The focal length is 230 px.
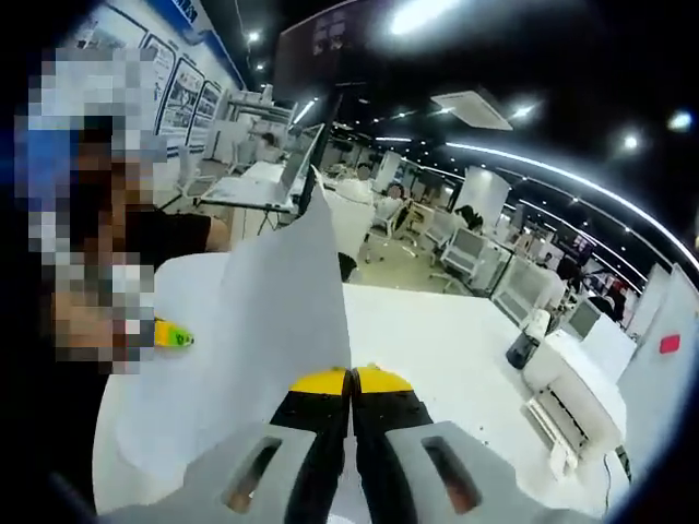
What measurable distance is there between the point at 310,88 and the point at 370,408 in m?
0.79

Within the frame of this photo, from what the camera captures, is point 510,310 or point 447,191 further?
point 447,191

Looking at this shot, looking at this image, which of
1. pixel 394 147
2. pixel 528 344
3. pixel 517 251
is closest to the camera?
pixel 528 344

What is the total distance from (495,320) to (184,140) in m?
3.65

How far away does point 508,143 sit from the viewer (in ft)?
8.86

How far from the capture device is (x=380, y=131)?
184.16 inches

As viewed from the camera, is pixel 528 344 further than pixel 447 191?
No

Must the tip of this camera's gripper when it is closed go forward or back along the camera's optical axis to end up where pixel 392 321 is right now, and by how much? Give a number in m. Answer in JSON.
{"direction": "forward", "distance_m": 0.411}

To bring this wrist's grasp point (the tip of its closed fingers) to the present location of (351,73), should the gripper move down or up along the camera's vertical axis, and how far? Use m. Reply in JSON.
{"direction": "up", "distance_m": 0.552}

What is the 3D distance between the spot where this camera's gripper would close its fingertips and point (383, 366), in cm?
30.4

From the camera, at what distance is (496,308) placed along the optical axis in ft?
2.78

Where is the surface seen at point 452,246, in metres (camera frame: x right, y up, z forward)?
(1.234, 0.228, 2.590)

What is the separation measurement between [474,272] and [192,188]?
336.8 cm

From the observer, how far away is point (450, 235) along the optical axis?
301.3cm

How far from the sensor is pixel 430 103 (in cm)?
279.1

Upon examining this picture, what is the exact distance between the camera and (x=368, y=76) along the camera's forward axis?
419mm

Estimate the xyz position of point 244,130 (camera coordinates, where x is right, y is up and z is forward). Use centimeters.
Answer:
(-182.3, 230.8, 314.6)

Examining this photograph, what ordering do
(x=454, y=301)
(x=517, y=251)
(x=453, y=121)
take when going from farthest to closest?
(x=453, y=121) → (x=517, y=251) → (x=454, y=301)

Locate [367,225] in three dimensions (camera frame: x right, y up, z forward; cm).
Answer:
(15.0, 35.1, 201.7)

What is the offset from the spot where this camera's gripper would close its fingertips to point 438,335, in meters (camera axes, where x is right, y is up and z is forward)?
(0.213, -0.125, 0.412)

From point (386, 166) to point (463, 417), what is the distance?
16.425ft

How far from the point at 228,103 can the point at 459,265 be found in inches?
191.90

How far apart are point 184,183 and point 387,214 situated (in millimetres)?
2372

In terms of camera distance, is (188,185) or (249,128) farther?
(249,128)

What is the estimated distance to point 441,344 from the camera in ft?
1.67

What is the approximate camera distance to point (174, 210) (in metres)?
2.23

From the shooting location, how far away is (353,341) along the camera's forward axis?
43.6cm
